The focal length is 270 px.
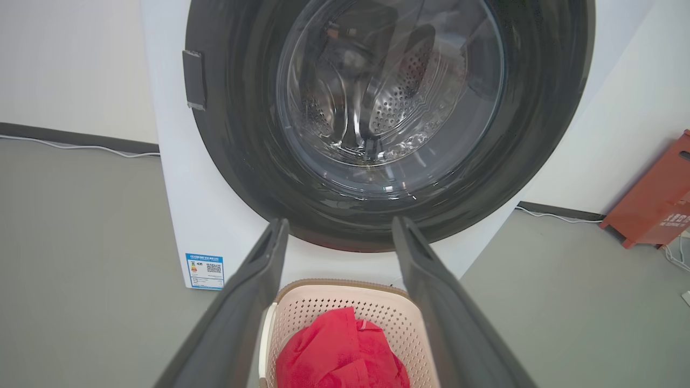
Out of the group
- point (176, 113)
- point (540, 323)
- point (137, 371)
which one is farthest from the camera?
point (540, 323)

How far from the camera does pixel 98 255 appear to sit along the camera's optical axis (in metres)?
0.595

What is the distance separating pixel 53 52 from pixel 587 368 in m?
1.717

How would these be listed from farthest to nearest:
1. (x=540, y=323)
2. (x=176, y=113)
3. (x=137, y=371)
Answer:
(x=540, y=323), (x=137, y=371), (x=176, y=113)

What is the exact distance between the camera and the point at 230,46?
0.289m

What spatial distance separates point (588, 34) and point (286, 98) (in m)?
0.369

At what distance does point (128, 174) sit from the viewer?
83.0cm

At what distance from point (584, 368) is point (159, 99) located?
3.418 feet

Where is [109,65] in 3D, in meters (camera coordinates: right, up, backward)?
(-0.713, 0.370, -0.770)

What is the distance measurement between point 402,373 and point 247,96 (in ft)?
1.758

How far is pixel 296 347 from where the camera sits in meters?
0.478

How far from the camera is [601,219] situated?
3.683 feet

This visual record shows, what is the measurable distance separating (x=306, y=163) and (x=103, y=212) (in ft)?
2.201

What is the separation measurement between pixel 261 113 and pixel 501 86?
1.039ft

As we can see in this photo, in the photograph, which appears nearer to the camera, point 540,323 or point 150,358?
point 150,358

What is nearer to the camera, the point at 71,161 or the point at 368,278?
the point at 368,278

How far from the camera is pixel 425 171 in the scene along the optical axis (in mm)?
430

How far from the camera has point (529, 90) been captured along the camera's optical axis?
12.74 inches

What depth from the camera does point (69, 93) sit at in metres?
0.798

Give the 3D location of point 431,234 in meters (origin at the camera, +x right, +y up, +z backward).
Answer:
(0.150, -0.081, -0.443)

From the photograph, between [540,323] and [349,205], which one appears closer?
[349,205]

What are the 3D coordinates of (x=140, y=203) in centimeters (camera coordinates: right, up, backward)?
(-58.2, -5.2, -74.4)

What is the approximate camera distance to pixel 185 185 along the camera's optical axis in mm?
412
